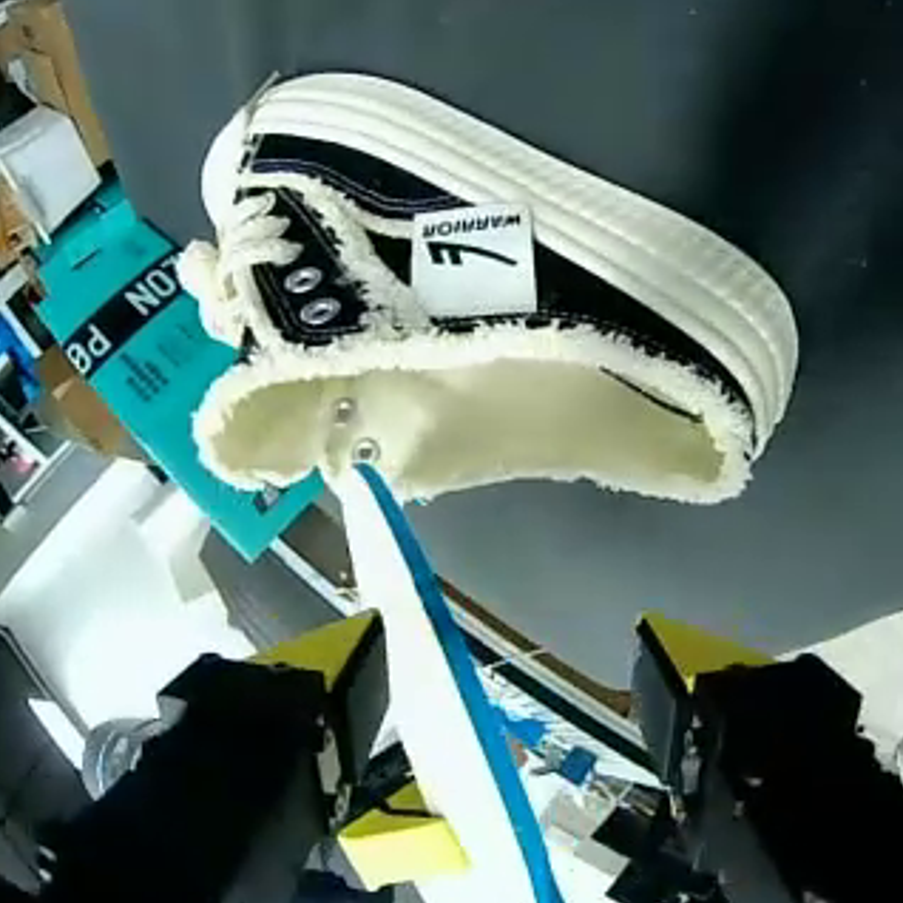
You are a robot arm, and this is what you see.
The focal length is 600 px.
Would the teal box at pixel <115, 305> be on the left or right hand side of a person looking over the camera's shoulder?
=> left
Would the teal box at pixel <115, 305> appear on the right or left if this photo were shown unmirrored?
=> left
